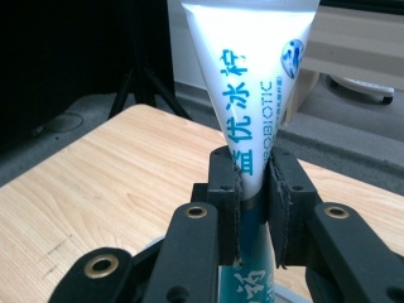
the spot at pixel (359, 110) depth value: 4.9 feet.
the white tube at pixel (255, 81) → the spot at pixel (171, 76) length: 4.5 feet.
less depth (the spot at pixel (176, 105) vs the white tube at pixel (255, 81)): The white tube at pixel (255, 81).
